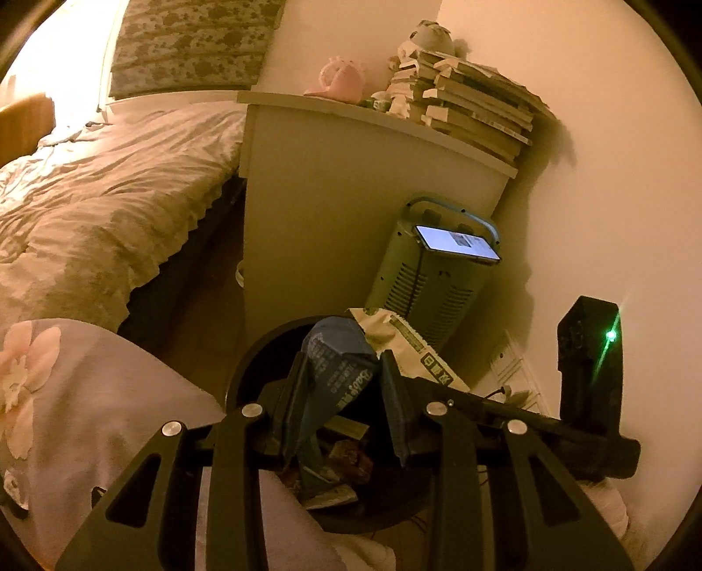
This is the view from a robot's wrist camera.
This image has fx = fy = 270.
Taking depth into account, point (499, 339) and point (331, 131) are 0.563m apart.
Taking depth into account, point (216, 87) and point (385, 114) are 1.448m apart.
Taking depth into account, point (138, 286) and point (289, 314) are 0.411m apart.
